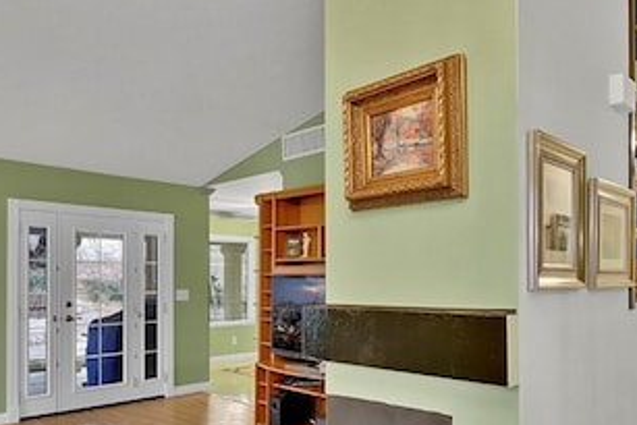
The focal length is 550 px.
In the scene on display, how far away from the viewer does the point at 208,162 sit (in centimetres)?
618

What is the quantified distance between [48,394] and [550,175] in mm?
5243

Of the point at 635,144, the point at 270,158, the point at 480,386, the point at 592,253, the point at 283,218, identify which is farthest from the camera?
the point at 270,158

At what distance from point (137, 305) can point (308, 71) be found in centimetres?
311

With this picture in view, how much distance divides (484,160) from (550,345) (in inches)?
24.9

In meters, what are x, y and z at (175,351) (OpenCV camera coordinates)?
(-1.61, 1.62, 6.19)

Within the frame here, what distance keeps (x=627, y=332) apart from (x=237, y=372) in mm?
6285

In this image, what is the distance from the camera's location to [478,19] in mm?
1769

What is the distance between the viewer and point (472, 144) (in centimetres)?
174

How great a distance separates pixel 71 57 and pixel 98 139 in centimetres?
124

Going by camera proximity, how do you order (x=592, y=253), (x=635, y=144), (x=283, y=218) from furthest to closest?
(x=283, y=218)
(x=635, y=144)
(x=592, y=253)

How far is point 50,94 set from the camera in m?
4.60

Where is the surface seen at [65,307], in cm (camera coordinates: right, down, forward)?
(-248, 98, 551)

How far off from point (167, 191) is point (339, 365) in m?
4.77

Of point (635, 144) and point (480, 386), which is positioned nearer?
point (480, 386)

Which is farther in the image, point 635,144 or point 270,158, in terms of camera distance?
point 270,158

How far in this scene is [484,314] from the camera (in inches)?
61.4

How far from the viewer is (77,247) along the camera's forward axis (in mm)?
5678

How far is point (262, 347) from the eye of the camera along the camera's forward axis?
4981 mm

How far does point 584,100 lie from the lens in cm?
205

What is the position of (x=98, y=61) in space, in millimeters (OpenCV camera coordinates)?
(-1577, -1058, 4300)

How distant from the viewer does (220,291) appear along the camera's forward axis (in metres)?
8.76

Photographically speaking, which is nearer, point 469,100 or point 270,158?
point 469,100
